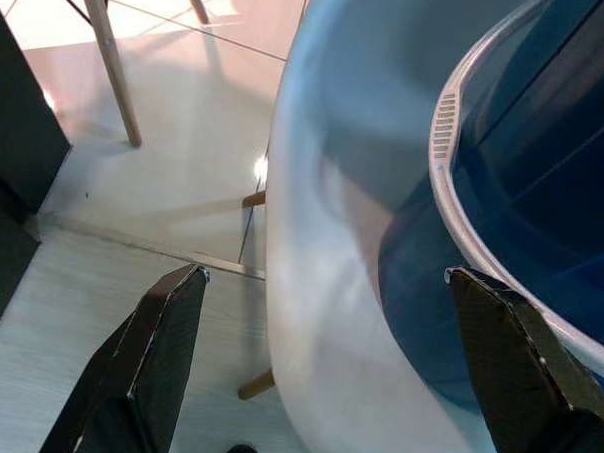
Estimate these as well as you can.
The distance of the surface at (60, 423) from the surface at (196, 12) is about 1052 millimeters.
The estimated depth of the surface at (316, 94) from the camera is 344 millimeters.
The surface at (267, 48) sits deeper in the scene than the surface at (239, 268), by 198 millimeters.
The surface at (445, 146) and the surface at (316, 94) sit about 144 millimeters from each other.
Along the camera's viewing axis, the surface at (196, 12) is 946 millimeters out.
